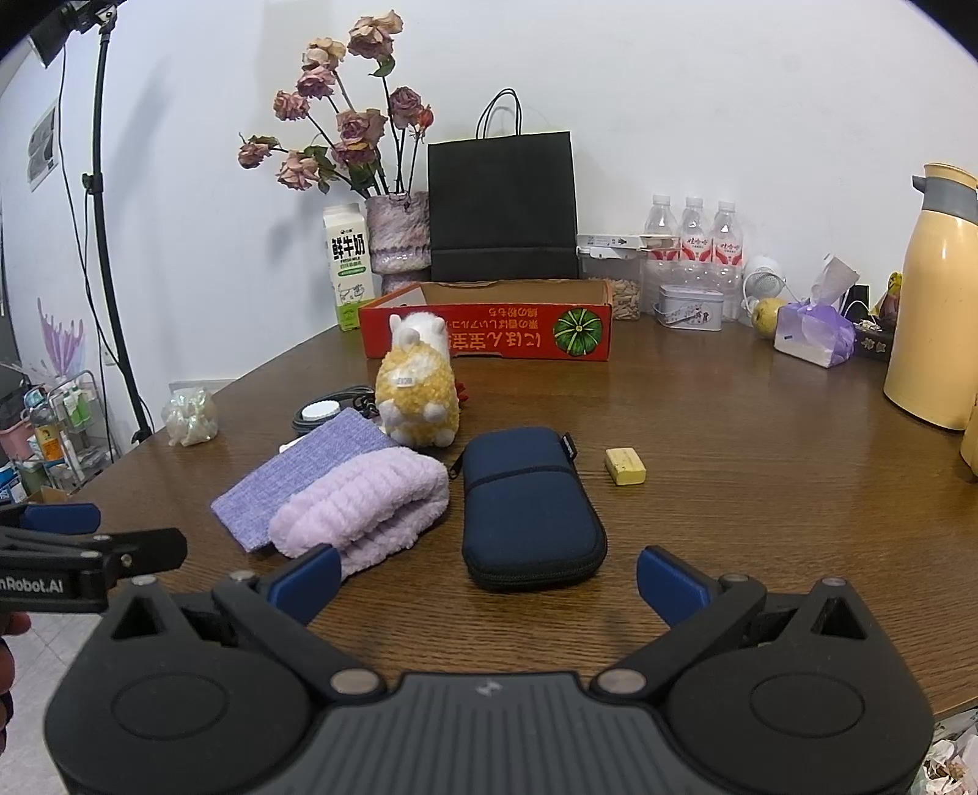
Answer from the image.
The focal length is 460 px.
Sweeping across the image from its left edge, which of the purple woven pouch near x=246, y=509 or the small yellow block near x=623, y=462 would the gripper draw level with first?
the purple woven pouch
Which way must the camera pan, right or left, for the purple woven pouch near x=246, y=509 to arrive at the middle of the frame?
left
